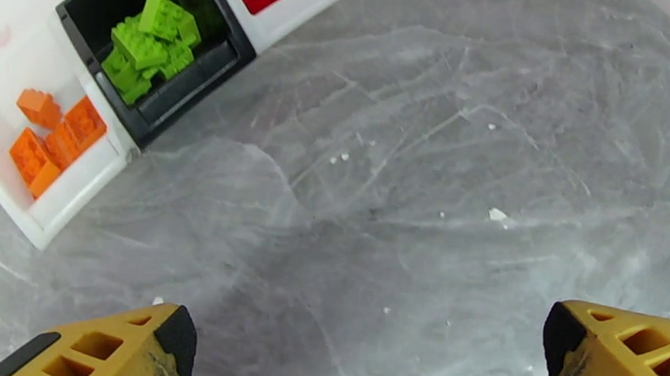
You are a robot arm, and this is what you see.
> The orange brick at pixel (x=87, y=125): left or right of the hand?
Pretty sure it's left.
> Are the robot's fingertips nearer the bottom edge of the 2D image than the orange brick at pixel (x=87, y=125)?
Yes.
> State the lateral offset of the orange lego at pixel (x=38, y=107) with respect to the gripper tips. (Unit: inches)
That's 12 inches to the left.
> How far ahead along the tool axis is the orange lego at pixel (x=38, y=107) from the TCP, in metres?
0.19 metres along the approach axis.
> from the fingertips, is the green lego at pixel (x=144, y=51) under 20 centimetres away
No
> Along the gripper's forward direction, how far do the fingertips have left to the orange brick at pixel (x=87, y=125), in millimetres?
Still 193 millimetres.
